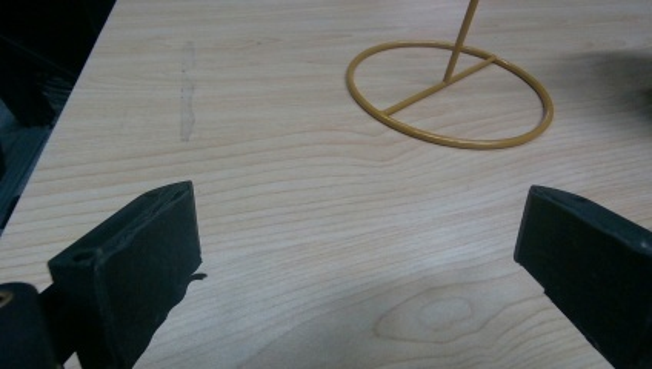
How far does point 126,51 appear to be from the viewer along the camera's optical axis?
28.9 cm

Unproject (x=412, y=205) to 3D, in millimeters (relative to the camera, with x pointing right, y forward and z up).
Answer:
(46, 178, -11)

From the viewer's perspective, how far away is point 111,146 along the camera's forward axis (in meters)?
0.200

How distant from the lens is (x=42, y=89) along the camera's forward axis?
1.122 meters

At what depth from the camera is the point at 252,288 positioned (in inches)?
5.56

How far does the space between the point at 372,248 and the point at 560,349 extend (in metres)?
0.082

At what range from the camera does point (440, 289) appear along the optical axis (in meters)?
0.145

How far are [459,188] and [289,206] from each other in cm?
9.6

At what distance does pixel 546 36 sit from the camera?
36.1 cm

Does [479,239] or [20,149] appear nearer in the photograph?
[479,239]

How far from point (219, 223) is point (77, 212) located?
0.071 m

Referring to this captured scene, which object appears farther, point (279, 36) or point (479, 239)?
point (279, 36)

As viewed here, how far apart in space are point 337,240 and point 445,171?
8.3 cm

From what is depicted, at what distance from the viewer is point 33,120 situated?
43.61 inches

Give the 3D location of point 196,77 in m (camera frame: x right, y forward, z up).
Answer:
(-0.103, 0.263, 0.085)

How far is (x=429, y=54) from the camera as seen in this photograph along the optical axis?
0.311 metres

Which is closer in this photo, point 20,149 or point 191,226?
point 191,226
